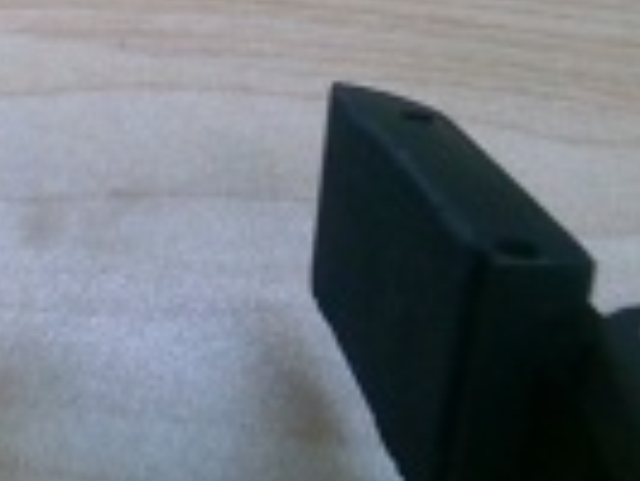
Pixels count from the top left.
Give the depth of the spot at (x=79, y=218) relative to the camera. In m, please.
Estimated at 0.124 m.
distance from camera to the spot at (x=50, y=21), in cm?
Close to 13.6 cm.
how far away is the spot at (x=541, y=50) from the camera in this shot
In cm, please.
The camera is 14.8 cm from the spot at (x=541, y=50).
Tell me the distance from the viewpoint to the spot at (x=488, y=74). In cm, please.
Looks like 14.5 cm.
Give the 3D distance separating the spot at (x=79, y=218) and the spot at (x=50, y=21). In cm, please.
Approximately 3.1 cm.
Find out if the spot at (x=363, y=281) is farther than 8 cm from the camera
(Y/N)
Y
